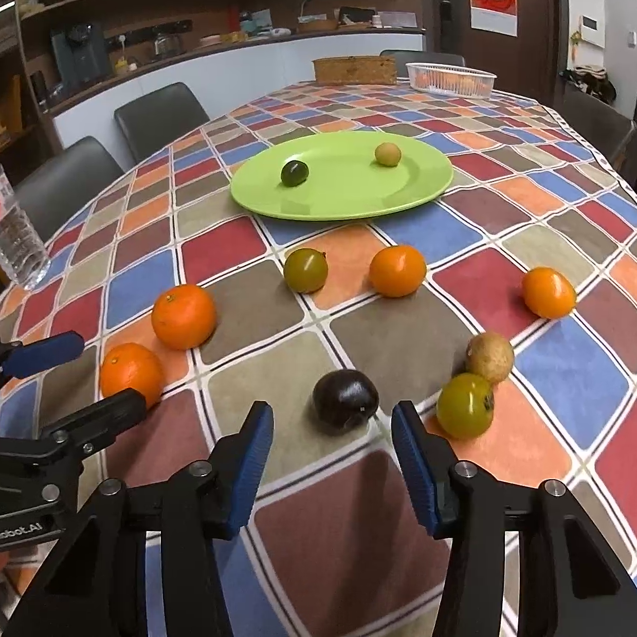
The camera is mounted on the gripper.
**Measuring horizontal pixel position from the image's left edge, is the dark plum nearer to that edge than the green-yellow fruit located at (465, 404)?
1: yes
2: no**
1

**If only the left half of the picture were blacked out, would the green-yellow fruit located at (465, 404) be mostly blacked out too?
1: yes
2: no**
2

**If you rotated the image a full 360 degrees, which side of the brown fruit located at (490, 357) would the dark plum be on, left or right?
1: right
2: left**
2

